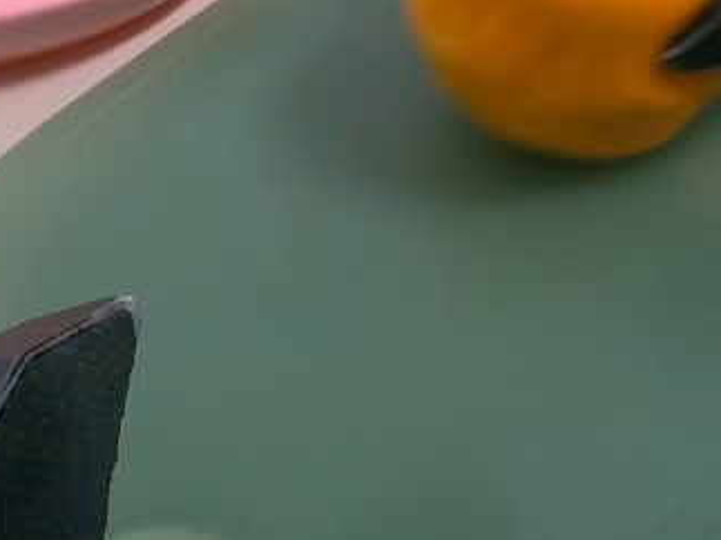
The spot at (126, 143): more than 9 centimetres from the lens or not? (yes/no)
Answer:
Yes
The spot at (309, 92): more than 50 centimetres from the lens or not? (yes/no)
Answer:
No
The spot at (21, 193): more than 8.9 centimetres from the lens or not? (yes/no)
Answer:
Yes
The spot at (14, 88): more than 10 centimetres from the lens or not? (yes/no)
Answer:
Yes
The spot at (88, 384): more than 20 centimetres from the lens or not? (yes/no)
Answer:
No
